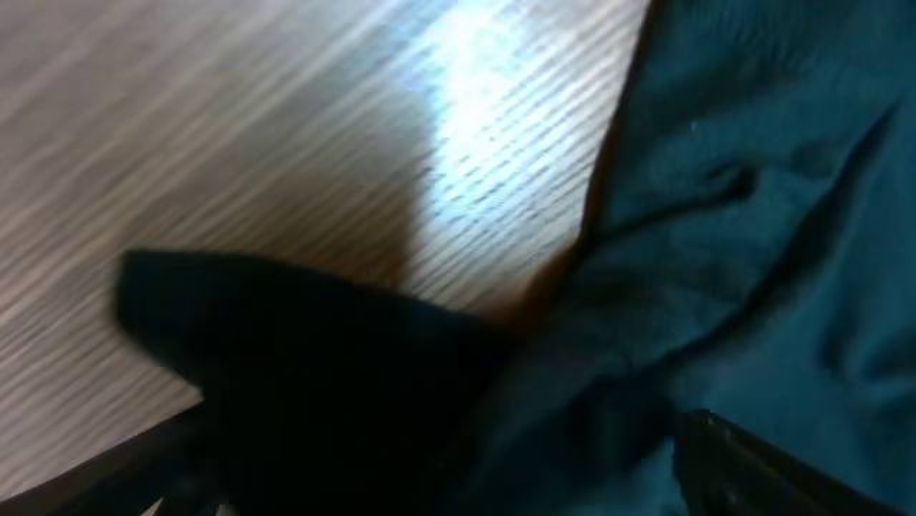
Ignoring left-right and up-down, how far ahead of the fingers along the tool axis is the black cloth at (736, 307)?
6.8 centimetres
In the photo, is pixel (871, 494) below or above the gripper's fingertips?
below
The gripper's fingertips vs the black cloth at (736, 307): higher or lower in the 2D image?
lower
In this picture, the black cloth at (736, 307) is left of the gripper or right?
right
